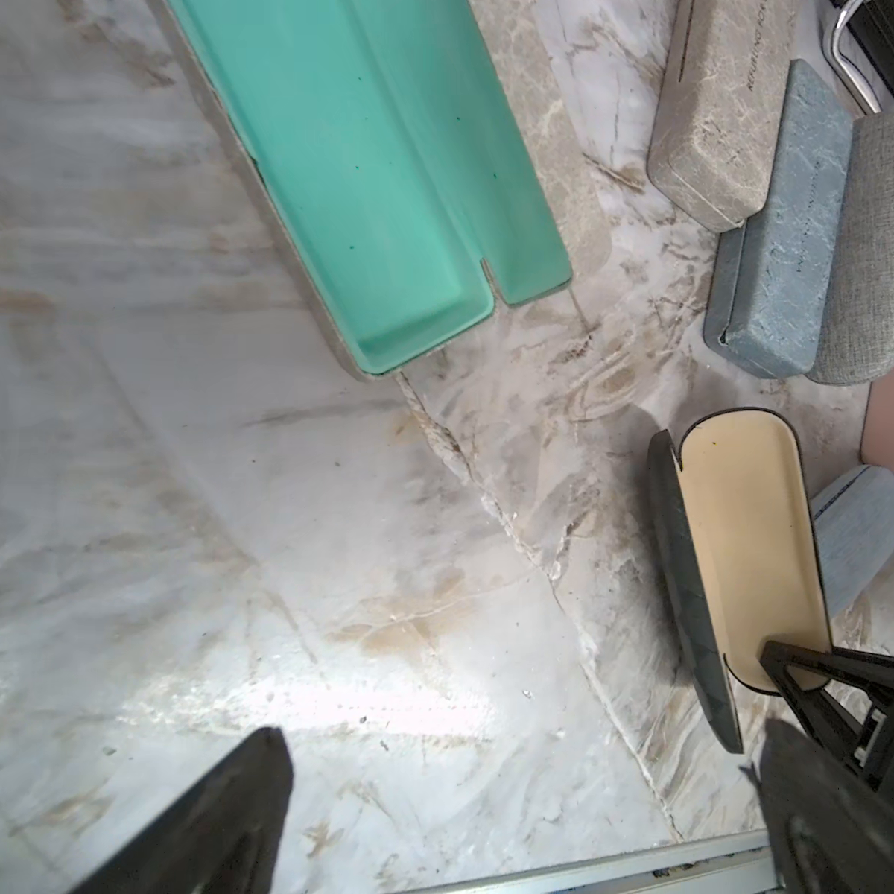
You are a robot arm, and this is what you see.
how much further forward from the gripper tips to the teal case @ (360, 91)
Estimated 16.0 centimeters.

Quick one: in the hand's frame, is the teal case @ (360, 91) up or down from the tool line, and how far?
Move 11.9 centimeters up.

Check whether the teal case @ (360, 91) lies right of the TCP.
No

